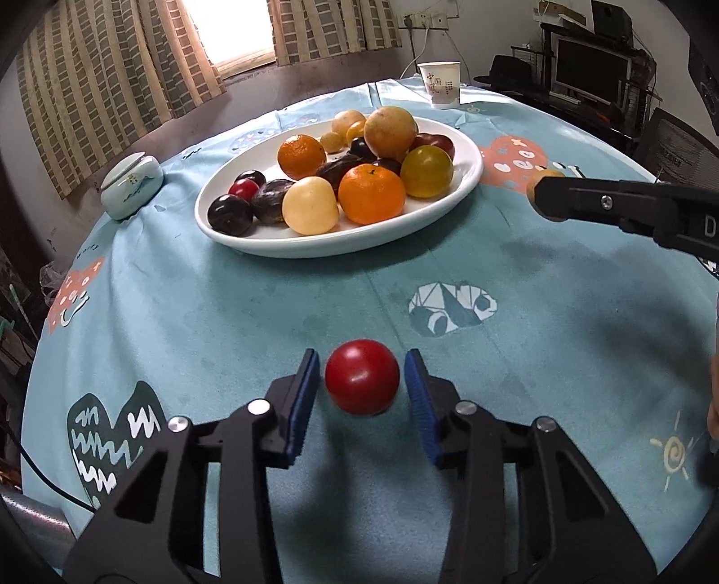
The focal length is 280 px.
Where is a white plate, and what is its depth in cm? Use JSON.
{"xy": [270, 242], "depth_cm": 14.3}
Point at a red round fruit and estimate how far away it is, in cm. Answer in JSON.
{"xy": [363, 369], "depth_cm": 10.2}
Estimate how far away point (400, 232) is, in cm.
15.1
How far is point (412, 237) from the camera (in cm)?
18.2
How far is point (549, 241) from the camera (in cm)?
16.0
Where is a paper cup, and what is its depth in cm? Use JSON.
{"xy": [440, 76], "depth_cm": 33.1}
